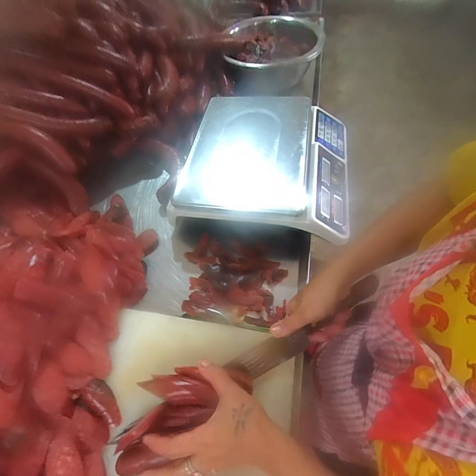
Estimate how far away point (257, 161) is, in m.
0.508
